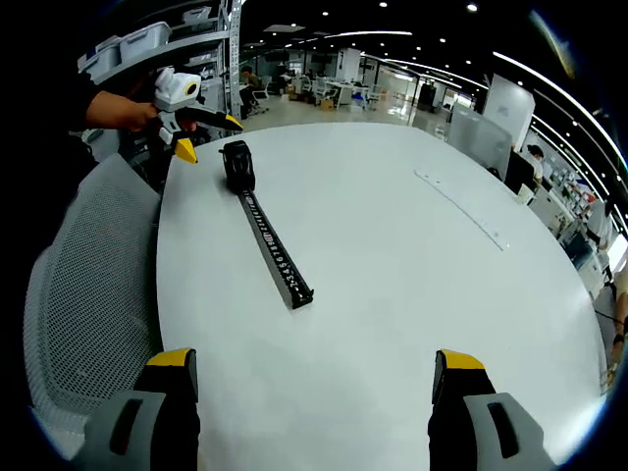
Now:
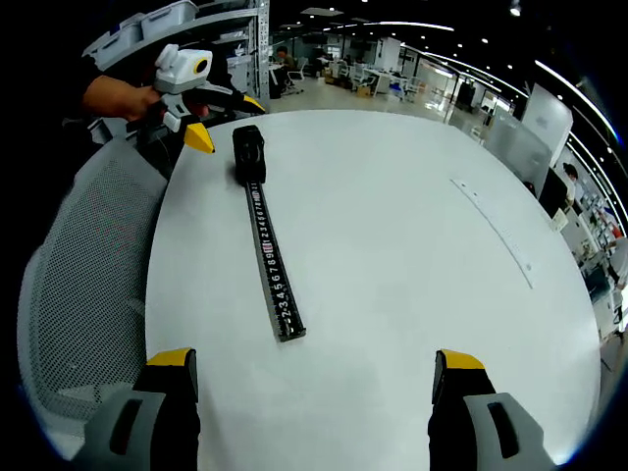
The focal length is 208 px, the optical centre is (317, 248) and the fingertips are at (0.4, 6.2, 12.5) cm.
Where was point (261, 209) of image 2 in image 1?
[256, 211]
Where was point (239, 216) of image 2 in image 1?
[237, 220]
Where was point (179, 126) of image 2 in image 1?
[171, 140]
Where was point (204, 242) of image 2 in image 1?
[208, 241]
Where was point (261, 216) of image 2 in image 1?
[257, 216]
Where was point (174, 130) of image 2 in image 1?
[167, 144]
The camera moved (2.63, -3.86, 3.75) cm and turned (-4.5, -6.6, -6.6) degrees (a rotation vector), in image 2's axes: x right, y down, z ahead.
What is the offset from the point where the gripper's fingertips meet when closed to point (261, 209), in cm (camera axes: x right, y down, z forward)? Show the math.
In image 1: (256, 211)
Lens distortion: small
Corrected for the turn = (256, 211) rotated by (4.5, 6.6, 6.6) degrees = (286, 190)
Disparity in x = 286 - 261 = 25 px
Pixels from centre = 286 - 317 = -31 px
Depth = (focal length · move right - pixels from centre · move ahead) / disparity = (208 · 2.63 - (-31) · 3.75) / 25 = (547.04 - (-116.25)) / 25 = 663.29 / 25 = 26.5 cm
Right of the camera ≈ -7.5 cm
Down from the camera ≈ -5.2 cm
Offset = (right, down, depth) - fingertips = (-7.5, -5.2, 26.5) - (0.4, 6.2, 12.5) = (-7.9, -11.4, 14.0) cm
If I closed now, would that point be between the fingertips? no
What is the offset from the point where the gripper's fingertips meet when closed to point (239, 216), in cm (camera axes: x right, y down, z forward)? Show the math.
In image 1: (237, 220)
Lens distortion: small
Corrected for the turn = (237, 220) rotated by (4.5, 6.6, 6.6) degrees = (267, 197)
Disparity in x = 267 - 239 = 28 px
Pixels from centre = 267 - 317 = -50 px
Depth = (focal length · move right - pixels from centre · move ahead) / disparity = (208 · 2.63 - (-50) · 3.75) / 28 = (547.04 - (-187.5)) / 28 = 734.54 / 28 = 26.2 cm
Right of the camera ≈ -10.4 cm
Down from the camera ≈ -4.3 cm
Offset = (right, down, depth) - fingertips = (-10.4, -4.3, 26.2) - (0.4, 6.2, 12.5) = (-10.8, -10.5, 13.7) cm
If I closed now, would that point be between the fingertips? no
